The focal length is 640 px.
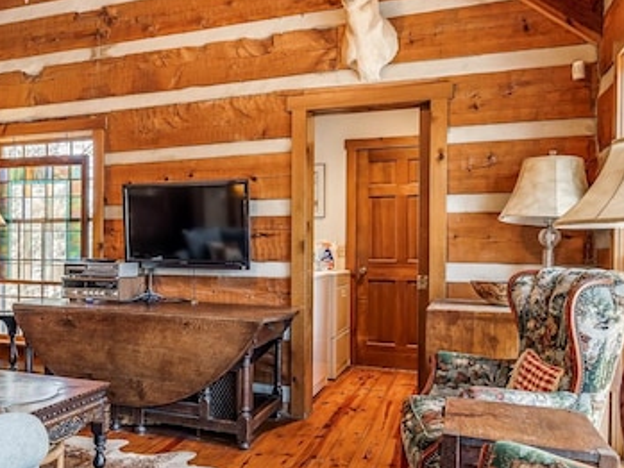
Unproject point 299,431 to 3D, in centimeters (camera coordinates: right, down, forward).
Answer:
(-8, 119, 383)

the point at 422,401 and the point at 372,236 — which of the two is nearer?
the point at 422,401

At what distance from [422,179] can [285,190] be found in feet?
2.74

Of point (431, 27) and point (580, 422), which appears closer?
point (580, 422)

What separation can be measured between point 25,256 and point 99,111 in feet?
4.32

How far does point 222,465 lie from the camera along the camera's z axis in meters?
3.17

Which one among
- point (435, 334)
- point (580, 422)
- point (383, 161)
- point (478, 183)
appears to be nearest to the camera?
point (580, 422)

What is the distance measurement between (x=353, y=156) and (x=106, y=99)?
94.9 inches

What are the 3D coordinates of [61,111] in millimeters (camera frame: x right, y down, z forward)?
(-1852, -912, 4514)

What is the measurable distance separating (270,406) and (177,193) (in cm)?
148

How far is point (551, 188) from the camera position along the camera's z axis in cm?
330

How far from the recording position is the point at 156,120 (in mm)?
4295

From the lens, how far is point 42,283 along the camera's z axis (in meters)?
4.69

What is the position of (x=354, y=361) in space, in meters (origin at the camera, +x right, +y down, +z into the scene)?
(0.38, 1.18, 5.96)

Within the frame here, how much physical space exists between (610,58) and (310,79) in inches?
62.8

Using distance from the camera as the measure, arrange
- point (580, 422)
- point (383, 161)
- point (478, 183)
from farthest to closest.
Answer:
point (383, 161) > point (478, 183) > point (580, 422)

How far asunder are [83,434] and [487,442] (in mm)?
2649

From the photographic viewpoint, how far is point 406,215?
231 inches

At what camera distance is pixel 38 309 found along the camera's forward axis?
144 inches

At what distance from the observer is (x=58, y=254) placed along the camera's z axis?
15.2 feet

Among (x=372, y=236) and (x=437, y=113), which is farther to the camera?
(x=372, y=236)

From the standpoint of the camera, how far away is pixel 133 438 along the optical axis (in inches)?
139

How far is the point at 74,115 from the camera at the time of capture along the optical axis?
4.48 metres
